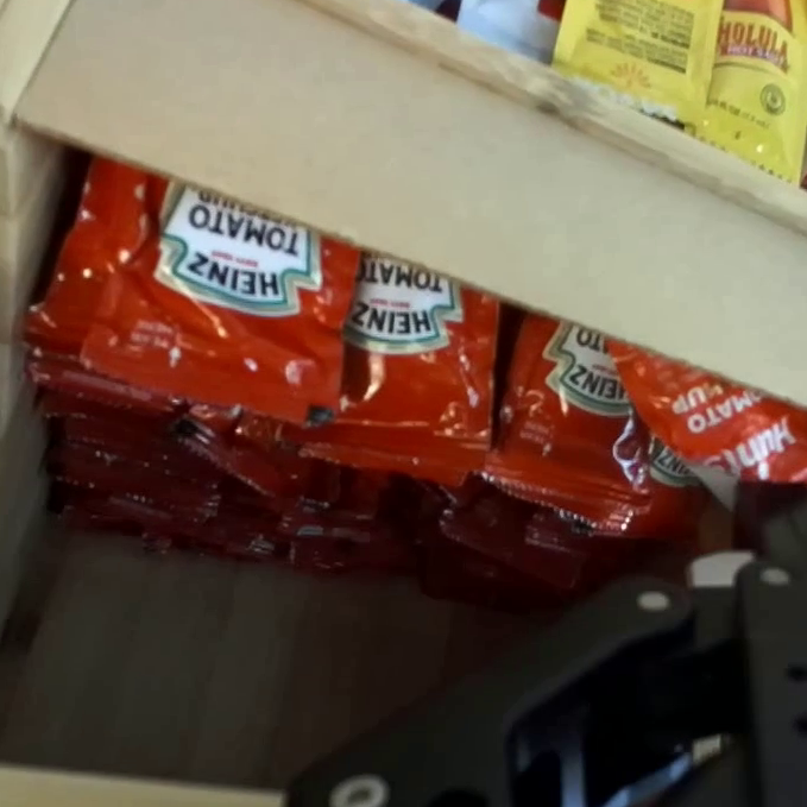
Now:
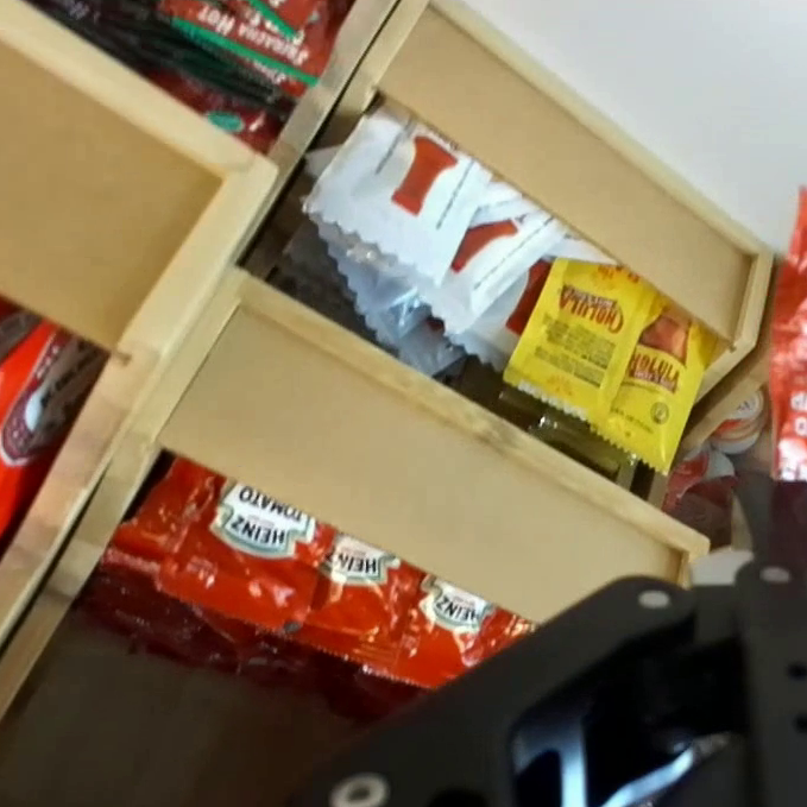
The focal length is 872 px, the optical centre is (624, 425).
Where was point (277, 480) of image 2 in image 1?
[235, 176]
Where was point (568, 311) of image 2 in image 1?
out of view
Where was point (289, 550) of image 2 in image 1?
[291, 304]
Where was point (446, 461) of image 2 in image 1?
[496, 142]
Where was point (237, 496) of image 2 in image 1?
[185, 220]
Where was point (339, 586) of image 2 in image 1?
[380, 358]
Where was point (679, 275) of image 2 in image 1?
out of view
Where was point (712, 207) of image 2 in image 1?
out of view
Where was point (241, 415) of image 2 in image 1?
[159, 72]
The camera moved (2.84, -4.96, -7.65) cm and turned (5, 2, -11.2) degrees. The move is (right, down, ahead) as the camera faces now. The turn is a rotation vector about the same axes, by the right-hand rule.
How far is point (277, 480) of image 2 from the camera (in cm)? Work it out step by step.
In image 1: (235, 176)
Lens distortion: small
Without the rotation = (235, 176) rotated by (-5, -2, 11.2) degrees = (256, 181)
Disparity in y = 181 - 480 = -299 px
Pixels from centre = 181 - 425 = -244 px
Depth = (focal length * move down - pixels from centre * move ahead) / disparity = (872 * (-4.96) - (-244) * (-7.65)) / (-299) = (-4325.12 - 1866.6) / (-299) = -6191.72 / (-299) = 20.7 cm
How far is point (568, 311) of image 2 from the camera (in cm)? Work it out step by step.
In image 1: out of view, so can't triangulate
Depth ~ 29.5 cm
